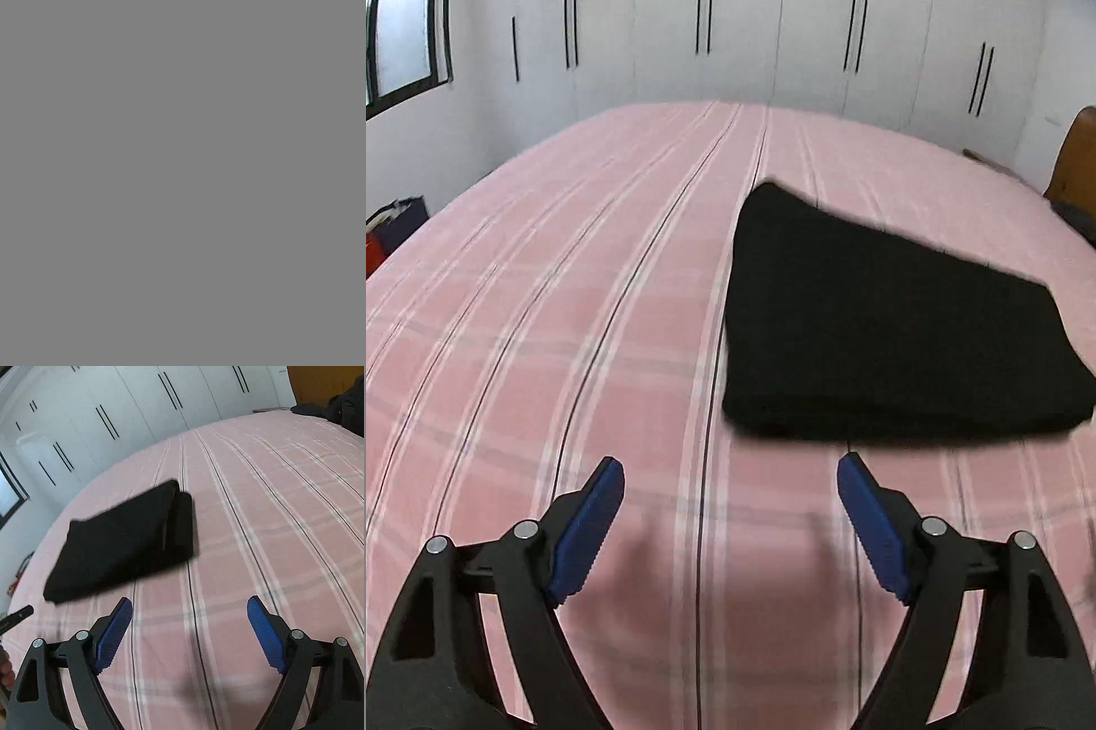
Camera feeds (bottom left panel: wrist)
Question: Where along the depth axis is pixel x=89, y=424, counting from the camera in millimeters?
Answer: about 1450 millimetres

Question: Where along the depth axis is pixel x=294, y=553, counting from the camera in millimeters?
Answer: about 176 millimetres

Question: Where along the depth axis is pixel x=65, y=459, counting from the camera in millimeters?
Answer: about 1705 millimetres

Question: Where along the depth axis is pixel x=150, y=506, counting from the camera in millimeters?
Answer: about 262 millimetres

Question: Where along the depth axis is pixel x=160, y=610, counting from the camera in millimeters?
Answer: about 200 millimetres

